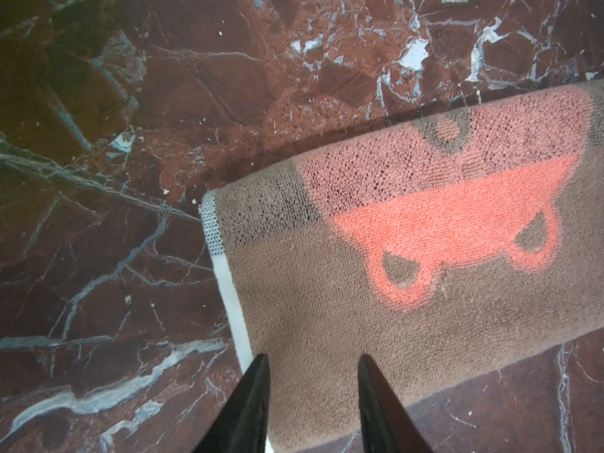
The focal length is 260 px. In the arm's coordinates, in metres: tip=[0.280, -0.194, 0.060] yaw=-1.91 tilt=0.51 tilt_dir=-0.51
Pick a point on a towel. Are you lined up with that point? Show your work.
Towel: pixel (458, 238)
Going straight down, the gripper lands at: (306, 337)
Offset right in the picture ≈ 0.082 m
Offset up in the picture ≈ 0.046 m
Picture right, in the arm's axes = (cos(yaw), sin(yaw)) = (cos(-1.91), sin(-1.91)) = (-0.333, -0.943)
Picture up, in the arm's axes = (-sin(yaw), cos(yaw)) = (0.943, -0.333)
Move = offset right * picture right + offset up * picture up = 0.082 * (-0.333, -0.943) + 0.046 * (0.943, -0.333) = (0.016, -0.093) m
Target = tip + move = (0.280, -0.194) + (0.016, -0.093) = (0.296, -0.287) m
Distance to move = sqrt(0.016^2 + (-0.093)^2) = 0.094 m
Lined up (within 0.02 m)? 0.094 >= 0.02, so no
